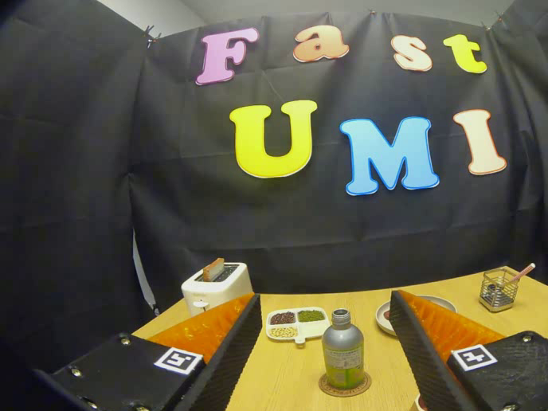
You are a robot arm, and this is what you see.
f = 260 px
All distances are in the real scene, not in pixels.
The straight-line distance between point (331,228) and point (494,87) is 0.95 metres.
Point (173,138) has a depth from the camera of 0.89 metres.
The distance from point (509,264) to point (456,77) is 0.88 metres.
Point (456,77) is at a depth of 0.72 metres.
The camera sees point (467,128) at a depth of 0.70 metres.
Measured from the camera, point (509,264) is 0.67 metres away.
